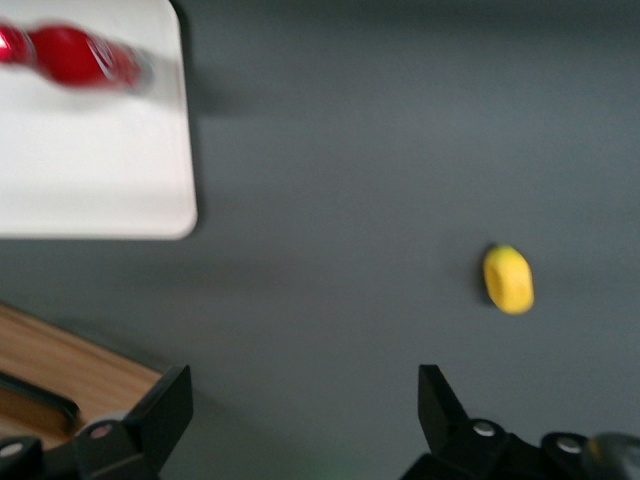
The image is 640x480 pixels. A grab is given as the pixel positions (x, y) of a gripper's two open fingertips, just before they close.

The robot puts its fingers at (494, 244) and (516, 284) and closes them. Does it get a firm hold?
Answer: No

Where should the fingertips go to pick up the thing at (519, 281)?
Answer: [[473, 296], [539, 259]]

